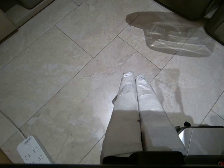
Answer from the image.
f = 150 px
point (x=73, y=156) compared to the floor at (x=64, y=69), nearer ... Point (x=73, y=156).
camera distance point (x=74, y=31) minus point (x=214, y=98) ... 6.0 inches.
3D distance between point (x=214, y=98) and the floor at (x=64, y=69) ... 32.9 inches.
point (x=200, y=155) distance to camera ... 18.9 inches.
camera depth of point (x=73, y=44) ... 35.8 inches.
camera depth of point (x=95, y=54) ... 34.8 inches.
point (x=222, y=107) distance from lens ... 30.2 inches.
measured distance point (x=200, y=155) to point (x=74, y=31) ... 35.1 inches.
